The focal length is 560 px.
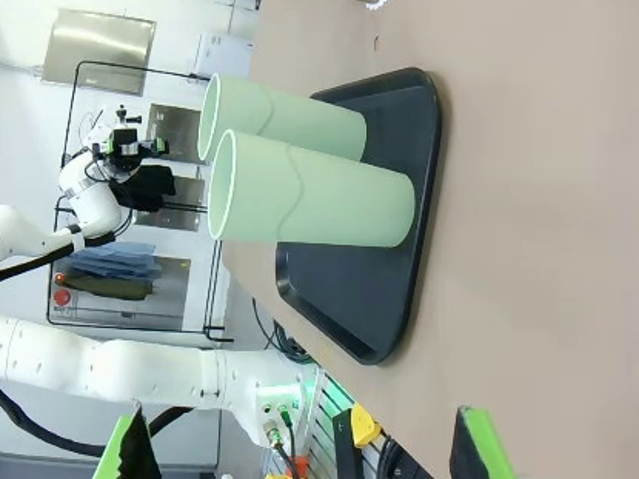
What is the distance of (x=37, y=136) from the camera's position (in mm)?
3865

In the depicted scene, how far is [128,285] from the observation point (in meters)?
4.053

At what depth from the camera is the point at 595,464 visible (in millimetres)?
256

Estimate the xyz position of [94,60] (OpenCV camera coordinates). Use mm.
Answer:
(-1709, -1395, 3909)

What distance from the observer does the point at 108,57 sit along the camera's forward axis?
3935 mm

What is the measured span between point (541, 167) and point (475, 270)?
0.090 metres

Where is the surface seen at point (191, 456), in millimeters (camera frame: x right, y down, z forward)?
(-1163, 1986, 4755)

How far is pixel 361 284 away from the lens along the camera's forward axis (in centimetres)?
53.0

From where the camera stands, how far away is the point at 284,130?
1.693 feet

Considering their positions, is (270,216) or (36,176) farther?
(36,176)

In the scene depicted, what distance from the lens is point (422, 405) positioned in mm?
417

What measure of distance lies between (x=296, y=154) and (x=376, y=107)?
0.522 feet

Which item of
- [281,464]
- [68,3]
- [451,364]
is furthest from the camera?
[68,3]

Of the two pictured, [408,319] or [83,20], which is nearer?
[408,319]

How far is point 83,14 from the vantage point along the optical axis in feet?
12.641

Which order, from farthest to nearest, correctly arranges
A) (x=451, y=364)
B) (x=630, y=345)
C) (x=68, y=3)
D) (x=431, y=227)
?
(x=68, y=3)
(x=431, y=227)
(x=451, y=364)
(x=630, y=345)

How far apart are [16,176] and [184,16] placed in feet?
5.930

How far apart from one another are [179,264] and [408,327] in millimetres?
4013

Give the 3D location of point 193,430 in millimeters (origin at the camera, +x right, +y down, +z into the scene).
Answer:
(-1127, 1711, 4719)

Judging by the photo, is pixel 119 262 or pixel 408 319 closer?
pixel 408 319

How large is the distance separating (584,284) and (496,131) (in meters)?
0.135

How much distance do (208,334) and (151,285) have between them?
2.025ft

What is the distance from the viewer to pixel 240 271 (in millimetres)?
945
